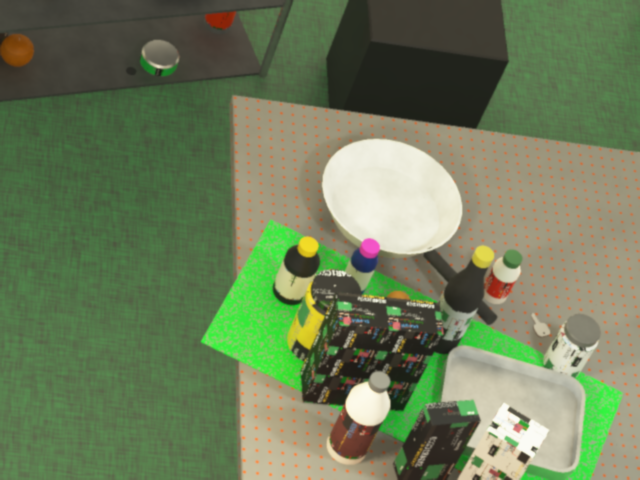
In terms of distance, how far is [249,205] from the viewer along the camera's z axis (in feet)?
11.800

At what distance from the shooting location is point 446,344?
11.448ft

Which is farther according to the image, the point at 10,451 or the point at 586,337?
the point at 10,451

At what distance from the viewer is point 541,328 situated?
3594 millimetres

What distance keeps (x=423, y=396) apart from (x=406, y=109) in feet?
5.014

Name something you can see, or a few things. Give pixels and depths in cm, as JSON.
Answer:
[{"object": "jar", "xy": [573, 345], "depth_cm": 346.9}, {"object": "box", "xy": [437, 440], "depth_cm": 324.9}]

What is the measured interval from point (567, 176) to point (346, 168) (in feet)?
1.347

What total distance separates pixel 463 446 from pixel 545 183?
67.7 centimetres

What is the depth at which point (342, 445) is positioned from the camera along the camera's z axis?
330.5 centimetres

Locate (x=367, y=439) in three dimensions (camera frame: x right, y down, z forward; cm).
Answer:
(7.1, 29.9, 328.7)

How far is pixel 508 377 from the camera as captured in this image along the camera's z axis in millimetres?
3513

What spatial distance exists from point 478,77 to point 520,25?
1.885 feet

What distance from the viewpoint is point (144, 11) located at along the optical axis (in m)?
4.716

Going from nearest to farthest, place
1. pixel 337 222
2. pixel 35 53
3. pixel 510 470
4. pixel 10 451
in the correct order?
1. pixel 510 470
2. pixel 337 222
3. pixel 10 451
4. pixel 35 53

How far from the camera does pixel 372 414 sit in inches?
127.38

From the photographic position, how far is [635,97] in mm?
5289

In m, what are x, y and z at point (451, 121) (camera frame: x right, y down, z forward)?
(0.295, -0.265, 4.920)

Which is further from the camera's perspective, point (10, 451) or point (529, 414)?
point (10, 451)
